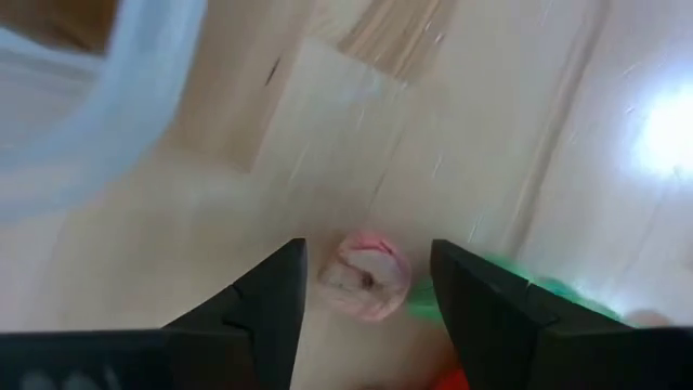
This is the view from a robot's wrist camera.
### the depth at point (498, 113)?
Around 0.128 m.

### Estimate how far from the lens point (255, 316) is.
Estimated at 0.061 m.

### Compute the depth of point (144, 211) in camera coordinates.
I'd estimate 0.106 m.

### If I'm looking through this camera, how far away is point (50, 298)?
Close to 0.103 m.

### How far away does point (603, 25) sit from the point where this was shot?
0.133 m.

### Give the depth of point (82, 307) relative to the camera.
Depth: 0.105 m.

